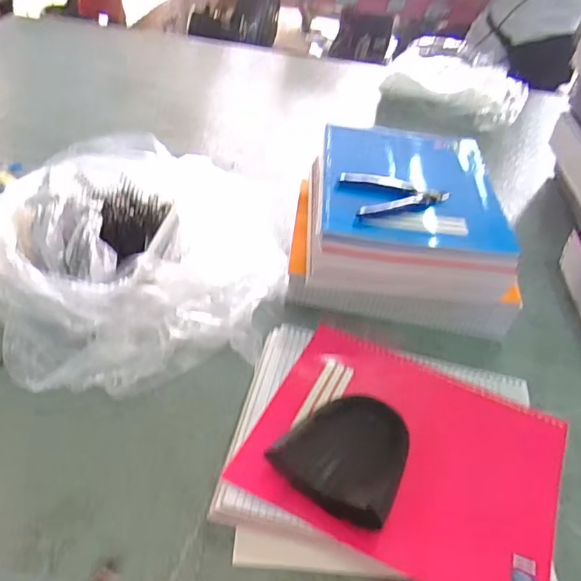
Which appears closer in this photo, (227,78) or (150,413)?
(150,413)

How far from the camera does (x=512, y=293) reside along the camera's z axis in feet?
1.836

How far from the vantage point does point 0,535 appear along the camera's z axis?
0.382 meters

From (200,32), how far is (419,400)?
1.664 metres

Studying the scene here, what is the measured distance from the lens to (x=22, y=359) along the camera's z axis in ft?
1.621

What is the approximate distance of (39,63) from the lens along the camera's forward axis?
1.050 meters

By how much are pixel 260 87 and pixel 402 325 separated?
76.4 cm

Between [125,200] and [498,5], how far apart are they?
65.65 inches

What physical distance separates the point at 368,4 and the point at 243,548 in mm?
2259

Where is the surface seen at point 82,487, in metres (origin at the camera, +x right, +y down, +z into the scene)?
(-0.165, 0.156, 0.417)

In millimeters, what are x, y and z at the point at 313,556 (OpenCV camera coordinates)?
(17, 195, 385)

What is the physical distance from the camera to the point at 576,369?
1.916ft

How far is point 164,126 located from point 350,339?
0.602 m

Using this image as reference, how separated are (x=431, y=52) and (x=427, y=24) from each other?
1037 mm

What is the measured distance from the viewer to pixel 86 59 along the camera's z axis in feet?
3.445

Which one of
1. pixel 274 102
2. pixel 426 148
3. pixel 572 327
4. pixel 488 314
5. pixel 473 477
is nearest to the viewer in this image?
pixel 473 477

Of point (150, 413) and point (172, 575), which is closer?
point (172, 575)

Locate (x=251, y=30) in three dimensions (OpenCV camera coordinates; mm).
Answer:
(-138, -924, 1872)

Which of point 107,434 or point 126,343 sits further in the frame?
point 126,343

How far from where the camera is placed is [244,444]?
1.443ft

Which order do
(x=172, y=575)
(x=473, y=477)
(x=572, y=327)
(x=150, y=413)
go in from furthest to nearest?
(x=572, y=327) → (x=150, y=413) → (x=473, y=477) → (x=172, y=575)

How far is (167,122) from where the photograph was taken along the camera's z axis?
3.109 ft

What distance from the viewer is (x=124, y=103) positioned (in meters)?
0.979
